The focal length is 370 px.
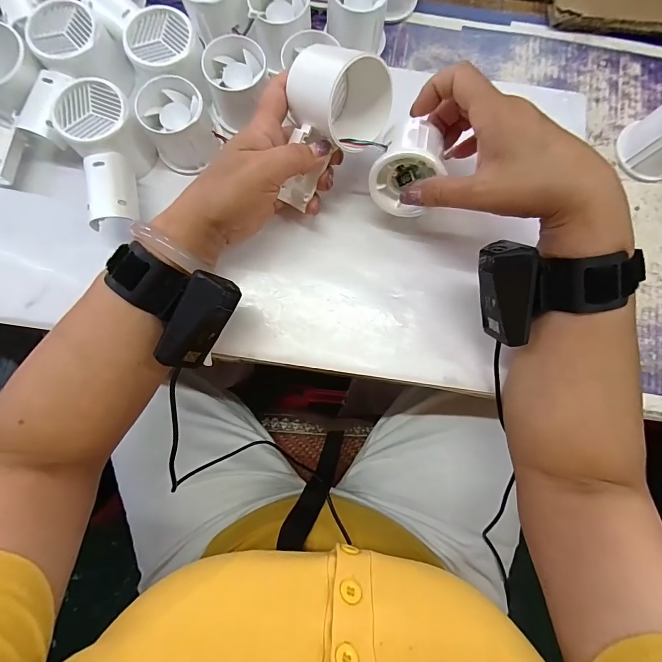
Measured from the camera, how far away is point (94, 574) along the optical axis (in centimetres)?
41.8

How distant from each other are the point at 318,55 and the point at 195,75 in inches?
4.55

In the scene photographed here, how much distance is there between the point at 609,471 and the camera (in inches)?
9.67

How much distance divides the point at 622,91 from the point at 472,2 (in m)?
0.170

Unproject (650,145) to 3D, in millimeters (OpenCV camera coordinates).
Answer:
(270, -157, 299)

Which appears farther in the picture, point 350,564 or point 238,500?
point 238,500

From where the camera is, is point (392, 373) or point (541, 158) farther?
point (392, 373)

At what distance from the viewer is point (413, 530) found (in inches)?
16.07

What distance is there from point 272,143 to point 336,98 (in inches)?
3.02

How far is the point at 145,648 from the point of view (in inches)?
7.26

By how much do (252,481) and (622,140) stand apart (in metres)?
0.543

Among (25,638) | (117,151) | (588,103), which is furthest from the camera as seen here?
(588,103)

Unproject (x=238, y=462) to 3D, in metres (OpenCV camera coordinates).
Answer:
(-0.119, 0.168, 0.481)

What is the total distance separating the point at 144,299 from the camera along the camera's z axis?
9.97 inches

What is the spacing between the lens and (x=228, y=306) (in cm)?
24.7

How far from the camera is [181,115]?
297 mm

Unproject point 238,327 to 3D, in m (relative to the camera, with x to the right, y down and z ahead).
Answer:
(-0.077, -0.004, 0.304)

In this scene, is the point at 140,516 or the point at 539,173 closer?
the point at 539,173

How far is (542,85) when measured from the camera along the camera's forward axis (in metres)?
0.338

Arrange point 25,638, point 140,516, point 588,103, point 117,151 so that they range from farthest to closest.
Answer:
1. point 140,516
2. point 588,103
3. point 117,151
4. point 25,638

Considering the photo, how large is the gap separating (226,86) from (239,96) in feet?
0.048

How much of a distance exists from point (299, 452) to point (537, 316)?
0.395 meters

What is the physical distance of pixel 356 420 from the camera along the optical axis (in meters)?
0.574
